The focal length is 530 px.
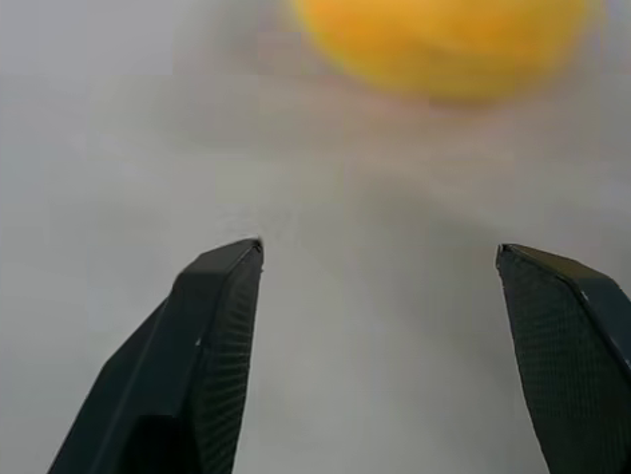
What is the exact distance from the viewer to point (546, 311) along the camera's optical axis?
0.079m

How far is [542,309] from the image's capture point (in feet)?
0.265

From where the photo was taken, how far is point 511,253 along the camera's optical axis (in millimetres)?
98

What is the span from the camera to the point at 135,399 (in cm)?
6.1

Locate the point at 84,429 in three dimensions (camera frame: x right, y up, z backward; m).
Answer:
(-0.026, -0.022, -0.061)

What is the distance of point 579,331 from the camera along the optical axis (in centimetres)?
6.9

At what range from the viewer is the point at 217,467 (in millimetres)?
70

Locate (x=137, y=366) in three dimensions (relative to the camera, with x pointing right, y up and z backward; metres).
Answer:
(-0.021, -0.016, -0.065)

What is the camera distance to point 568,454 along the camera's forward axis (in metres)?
0.071

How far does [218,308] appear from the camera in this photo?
0.233 feet

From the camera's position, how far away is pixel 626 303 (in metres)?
0.068
